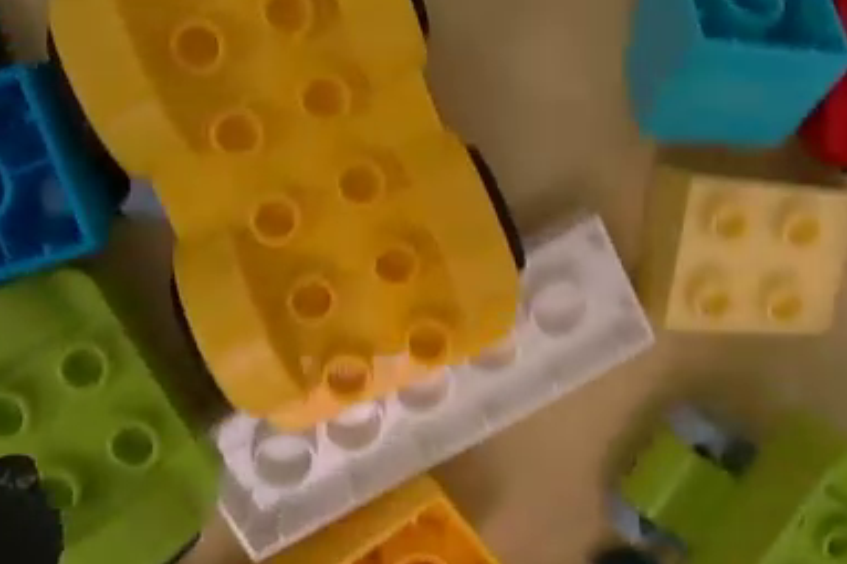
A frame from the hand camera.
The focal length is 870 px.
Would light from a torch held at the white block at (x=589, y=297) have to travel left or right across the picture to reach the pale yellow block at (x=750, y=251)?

right

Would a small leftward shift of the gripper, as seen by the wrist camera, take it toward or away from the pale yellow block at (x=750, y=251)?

away from

